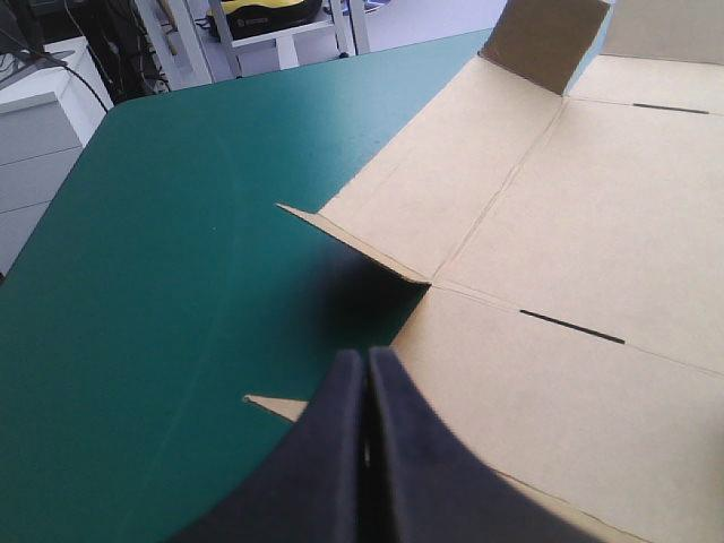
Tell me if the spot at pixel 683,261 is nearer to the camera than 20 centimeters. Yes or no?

No.

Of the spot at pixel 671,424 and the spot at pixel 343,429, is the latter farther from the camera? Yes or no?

No.

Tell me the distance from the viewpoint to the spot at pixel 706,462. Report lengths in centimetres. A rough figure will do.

26

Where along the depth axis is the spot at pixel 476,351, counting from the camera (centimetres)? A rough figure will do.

32

